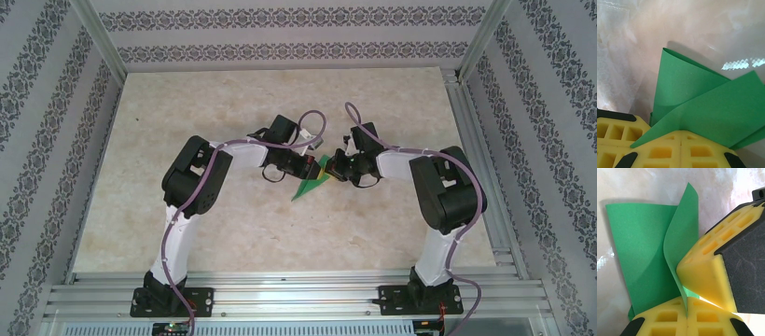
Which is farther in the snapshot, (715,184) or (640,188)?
(715,184)

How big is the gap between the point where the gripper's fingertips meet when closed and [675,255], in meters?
0.034

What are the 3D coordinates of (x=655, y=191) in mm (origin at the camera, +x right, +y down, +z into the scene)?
(-17, -41, 94)

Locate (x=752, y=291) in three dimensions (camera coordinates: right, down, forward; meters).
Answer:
(0.033, 0.018, 0.061)

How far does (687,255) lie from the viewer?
96 mm

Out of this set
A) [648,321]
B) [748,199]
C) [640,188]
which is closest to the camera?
[648,321]

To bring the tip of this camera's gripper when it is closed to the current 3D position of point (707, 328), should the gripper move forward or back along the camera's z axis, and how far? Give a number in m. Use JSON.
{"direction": "back", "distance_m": 0.035}

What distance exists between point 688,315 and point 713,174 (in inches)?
5.50

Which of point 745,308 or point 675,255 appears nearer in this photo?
point 745,308

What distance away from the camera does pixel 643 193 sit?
8.8 cm

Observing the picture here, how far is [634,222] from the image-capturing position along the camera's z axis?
0.080 metres

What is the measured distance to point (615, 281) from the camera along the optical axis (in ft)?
0.238

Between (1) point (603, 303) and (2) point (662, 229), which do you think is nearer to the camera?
(1) point (603, 303)

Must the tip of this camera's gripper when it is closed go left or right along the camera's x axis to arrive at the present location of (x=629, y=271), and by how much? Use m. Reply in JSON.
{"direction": "left", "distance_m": 0.032}

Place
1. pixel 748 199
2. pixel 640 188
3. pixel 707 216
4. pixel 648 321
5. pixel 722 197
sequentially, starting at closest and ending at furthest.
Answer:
pixel 648 321 < pixel 640 188 < pixel 707 216 < pixel 722 197 < pixel 748 199

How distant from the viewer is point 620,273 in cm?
7.5

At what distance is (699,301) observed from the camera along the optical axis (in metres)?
0.081

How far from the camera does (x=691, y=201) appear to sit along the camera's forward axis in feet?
0.361

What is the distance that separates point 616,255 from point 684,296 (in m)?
0.045

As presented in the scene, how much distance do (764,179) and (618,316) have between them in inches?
12.38

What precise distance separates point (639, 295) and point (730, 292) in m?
0.049

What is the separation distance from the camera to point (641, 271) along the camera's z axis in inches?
3.16

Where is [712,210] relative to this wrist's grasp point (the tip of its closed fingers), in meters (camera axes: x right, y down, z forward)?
(0.026, -0.076, 0.041)

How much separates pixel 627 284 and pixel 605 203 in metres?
0.044

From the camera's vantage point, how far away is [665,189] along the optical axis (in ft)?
0.329

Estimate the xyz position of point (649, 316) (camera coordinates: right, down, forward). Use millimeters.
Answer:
(-15, 31, 67)

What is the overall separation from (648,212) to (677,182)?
4.2 centimetres
